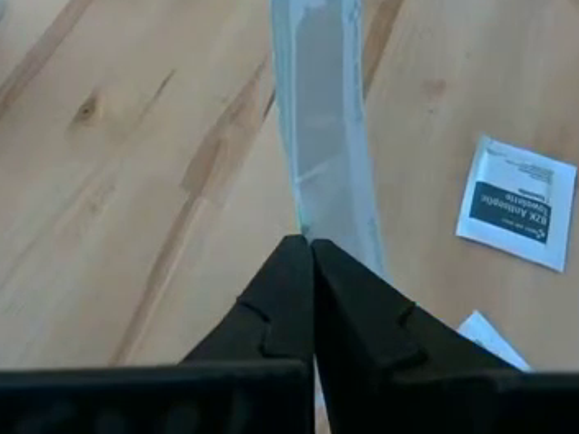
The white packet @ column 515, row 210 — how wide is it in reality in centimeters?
4.9

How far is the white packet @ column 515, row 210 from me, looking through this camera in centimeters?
24.8

